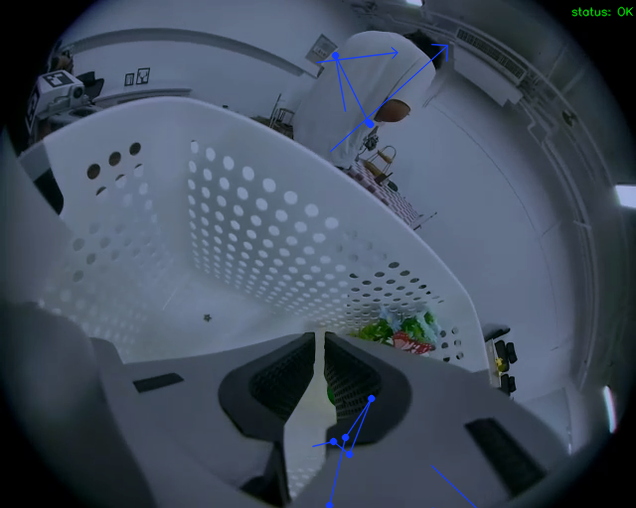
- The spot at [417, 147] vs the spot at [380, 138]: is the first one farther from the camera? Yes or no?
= No.
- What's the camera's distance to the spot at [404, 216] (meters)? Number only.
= 1.08
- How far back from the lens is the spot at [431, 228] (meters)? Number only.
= 2.08
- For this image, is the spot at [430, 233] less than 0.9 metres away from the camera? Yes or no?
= No.
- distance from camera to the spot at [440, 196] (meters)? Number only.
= 1.81
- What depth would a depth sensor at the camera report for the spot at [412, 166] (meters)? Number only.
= 1.90
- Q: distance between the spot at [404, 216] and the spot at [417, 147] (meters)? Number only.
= 1.74
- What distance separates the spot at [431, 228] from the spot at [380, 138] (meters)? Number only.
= 1.72
